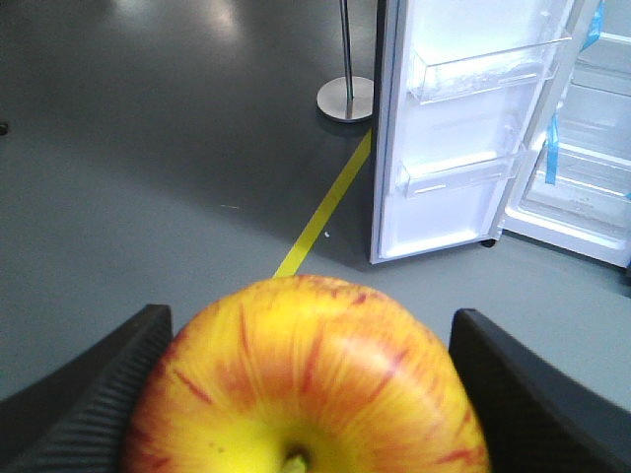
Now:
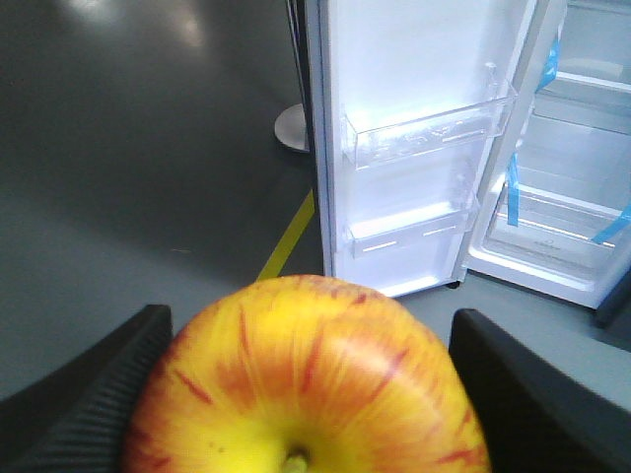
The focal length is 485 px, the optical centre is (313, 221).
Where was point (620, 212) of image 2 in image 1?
out of view
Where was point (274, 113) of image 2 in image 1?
[316, 86]
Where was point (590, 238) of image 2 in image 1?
[624, 195]
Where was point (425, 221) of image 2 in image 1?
[472, 167]
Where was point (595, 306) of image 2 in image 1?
[625, 265]
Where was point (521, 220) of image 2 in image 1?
[558, 177]
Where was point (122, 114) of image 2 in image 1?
[172, 84]
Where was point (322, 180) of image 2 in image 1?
[384, 119]
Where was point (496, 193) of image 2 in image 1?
[536, 151]
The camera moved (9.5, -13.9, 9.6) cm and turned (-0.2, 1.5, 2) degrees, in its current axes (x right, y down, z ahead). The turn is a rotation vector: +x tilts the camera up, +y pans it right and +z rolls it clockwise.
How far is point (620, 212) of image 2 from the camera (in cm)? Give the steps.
Same point in image 1: out of view, so can't triangulate
Estimated depth ≈ 110.2 cm
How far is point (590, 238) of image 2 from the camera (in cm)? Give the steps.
Same point in image 1: (624, 195)
Lens distortion: small
With the camera's turn undone = (624, 195) rotated by (0.2, -1.5, -2) degrees = (605, 183)
Parallax in y = 183 - 238 = -55 px
Pixels from centre = 183 - 221 = -38 px
Depth = (focal length · move down - pixels from centre · move ahead) / parallax = (485 · (-13.9) - (-38) · 9.6) / (-55) = (-6741.5 - (-364.8)) / (-55) = -6376.7 / (-55) = 115.9 cm
